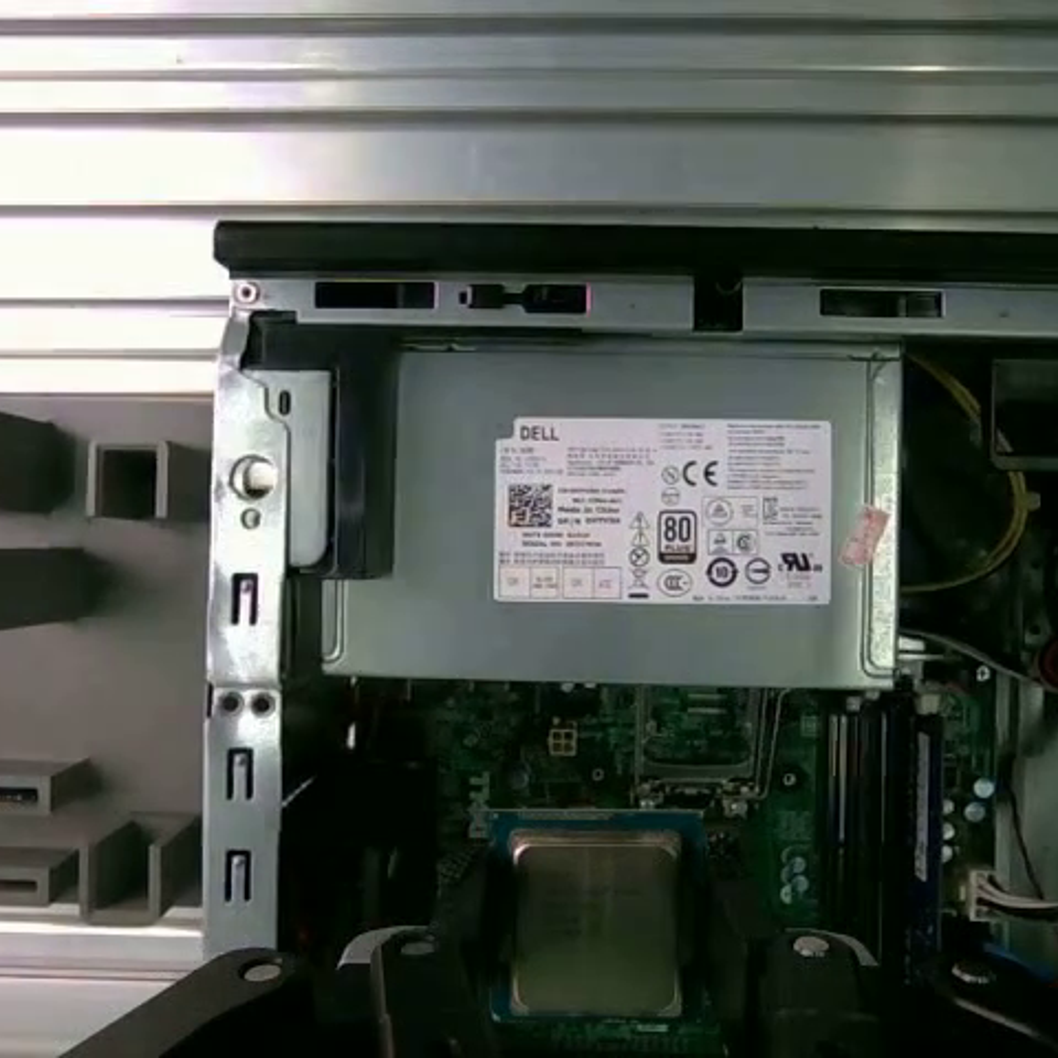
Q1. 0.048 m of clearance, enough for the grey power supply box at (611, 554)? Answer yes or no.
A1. no

